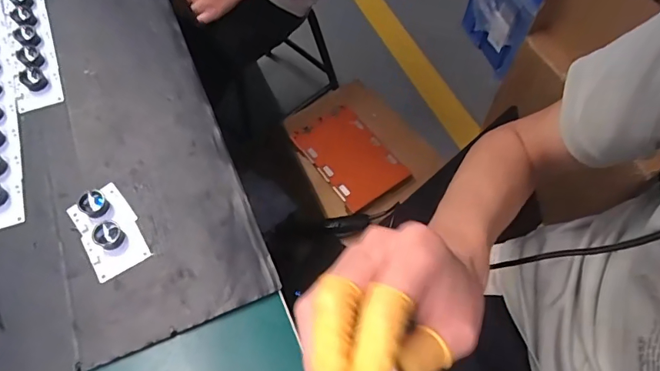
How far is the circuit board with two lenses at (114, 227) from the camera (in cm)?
39.0
